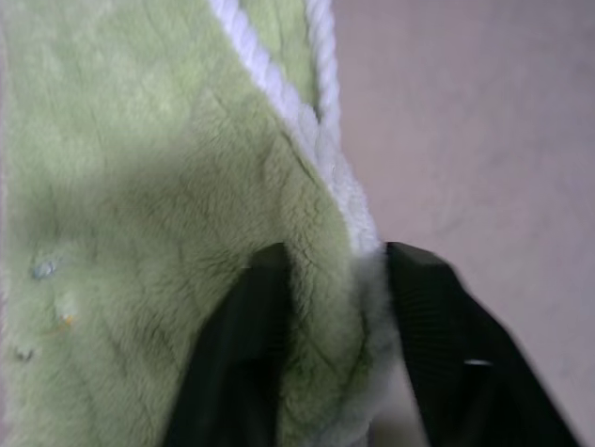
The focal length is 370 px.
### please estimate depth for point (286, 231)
93 millimetres

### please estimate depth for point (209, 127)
109 millimetres

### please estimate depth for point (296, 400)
83 millimetres

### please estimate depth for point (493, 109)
139 millimetres

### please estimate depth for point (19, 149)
120 millimetres

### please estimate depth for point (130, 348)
95 millimetres

